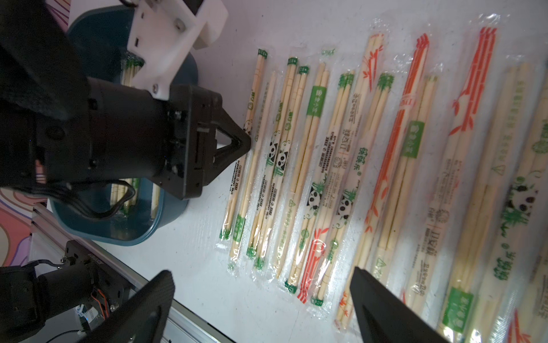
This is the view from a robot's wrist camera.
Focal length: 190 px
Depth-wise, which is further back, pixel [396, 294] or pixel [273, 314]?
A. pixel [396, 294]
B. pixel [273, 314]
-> B
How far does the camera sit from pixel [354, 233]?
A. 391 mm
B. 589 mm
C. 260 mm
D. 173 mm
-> D
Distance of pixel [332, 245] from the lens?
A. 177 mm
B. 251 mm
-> A
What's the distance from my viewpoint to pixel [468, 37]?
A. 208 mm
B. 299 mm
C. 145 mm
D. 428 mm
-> C
